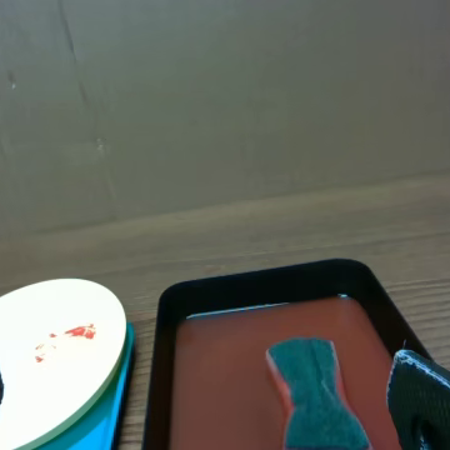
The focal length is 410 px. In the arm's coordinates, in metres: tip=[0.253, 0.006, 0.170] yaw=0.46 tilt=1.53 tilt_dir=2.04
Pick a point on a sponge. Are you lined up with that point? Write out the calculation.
Sponge: pixel (323, 429)
Spot straight below the gripper: below the image
Error right in the image ≈ 0.051 m
Error up in the image ≈ 0.091 m
Image right, in the arm's axes = (cos(yaw), sin(yaw)) = (cos(0.46), sin(0.46)) = (0.896, 0.444)
Image up, in the arm's axes = (-sin(yaw), cos(yaw)) = (-0.444, 0.896)
Move = error right × image right + error up × image up = 0.051 × (0.896, 0.444) + 0.091 × (-0.444, 0.896) = (0.005, 0.104) m
Goal = tip + move = (0.253, 0.006) + (0.005, 0.104) = (0.258, 0.110) m
Distance to move = √(0.005² + 0.104²) = 0.104 m
Lined up (within 0.02 m)? 0.104 ≥ 0.02, so no
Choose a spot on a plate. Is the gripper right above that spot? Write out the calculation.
Plate: pixel (50, 326)
Spot straight below the gripper: below the image
Error right in the image ≈ -0.173 m
Error up in the image ≈ 0.235 m
Image right, in the arm's axes = (cos(yaw), sin(yaw)) = (cos(0.46), sin(0.46)) = (0.896, 0.444)
Image up, in the arm's axes = (-sin(yaw), cos(yaw)) = (-0.444, 0.896)
Move = error right × image right + error up × image up = -0.173 × (0.896, 0.444) + 0.235 × (-0.444, 0.896) = (-0.259, 0.134) m
Goal = tip + move = (0.253, 0.006) + (-0.259, 0.134) = (-0.006, 0.140) m
Distance to move = √((-0.259)² + 0.134²) = 0.292 m
Lined up (within 0.02 m)? 0.292 ≥ 0.02, so no
